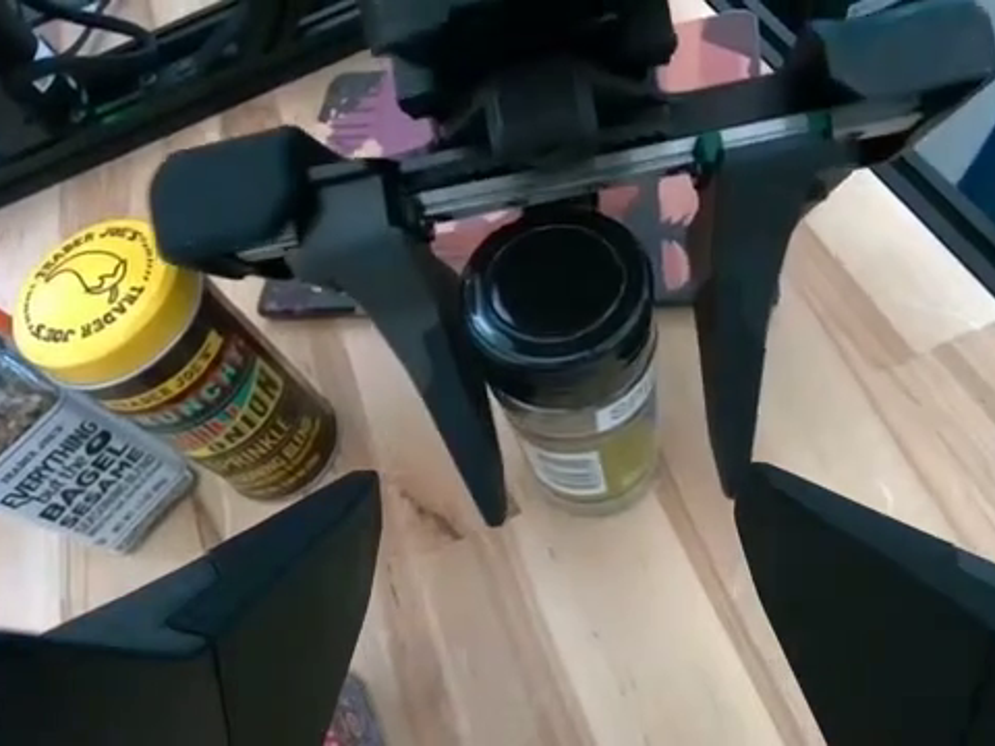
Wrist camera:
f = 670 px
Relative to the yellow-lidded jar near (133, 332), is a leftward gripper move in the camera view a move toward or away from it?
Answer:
Toward
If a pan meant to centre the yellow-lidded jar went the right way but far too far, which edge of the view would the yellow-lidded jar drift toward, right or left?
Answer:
Right
